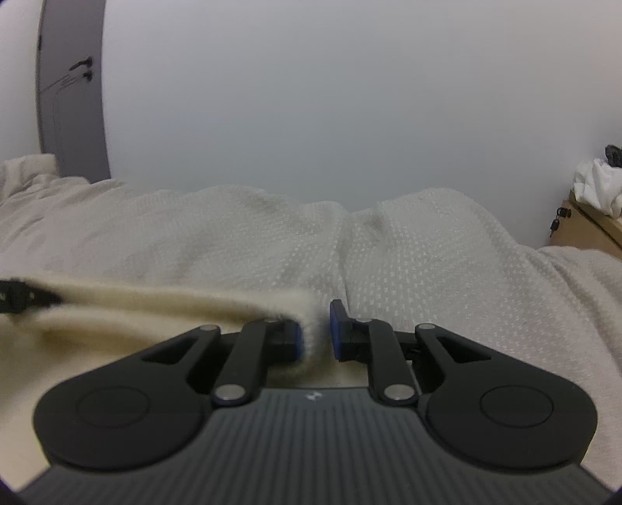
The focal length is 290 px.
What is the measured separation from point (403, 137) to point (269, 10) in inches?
19.72

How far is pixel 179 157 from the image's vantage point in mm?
894

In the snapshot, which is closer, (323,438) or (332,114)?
(323,438)

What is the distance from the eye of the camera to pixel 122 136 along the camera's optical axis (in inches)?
36.99

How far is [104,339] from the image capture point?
125mm

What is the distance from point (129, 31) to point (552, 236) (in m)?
1.521

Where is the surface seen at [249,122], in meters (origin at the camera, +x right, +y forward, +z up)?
(-0.181, 0.764, 0.329)

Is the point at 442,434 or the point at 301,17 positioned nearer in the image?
the point at 442,434

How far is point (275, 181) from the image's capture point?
0.821 m

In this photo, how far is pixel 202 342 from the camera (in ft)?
0.250

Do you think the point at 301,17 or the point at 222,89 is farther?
the point at 222,89

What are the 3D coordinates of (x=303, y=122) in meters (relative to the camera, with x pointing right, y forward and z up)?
(-0.026, 0.720, 0.303)

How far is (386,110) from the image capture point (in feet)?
2.093

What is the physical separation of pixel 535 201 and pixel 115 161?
1.517 meters

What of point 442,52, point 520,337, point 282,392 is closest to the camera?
point 282,392

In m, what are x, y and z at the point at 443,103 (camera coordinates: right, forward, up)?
(0.306, 0.581, 0.318)

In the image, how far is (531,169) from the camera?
0.562m

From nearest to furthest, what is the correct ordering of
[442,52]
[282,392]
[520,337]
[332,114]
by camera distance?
[282,392], [520,337], [442,52], [332,114]

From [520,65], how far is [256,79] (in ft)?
2.270

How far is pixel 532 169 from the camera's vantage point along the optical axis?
56.2 cm

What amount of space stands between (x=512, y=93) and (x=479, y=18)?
0.661 ft

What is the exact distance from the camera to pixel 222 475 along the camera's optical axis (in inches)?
1.36

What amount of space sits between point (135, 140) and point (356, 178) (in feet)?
2.796
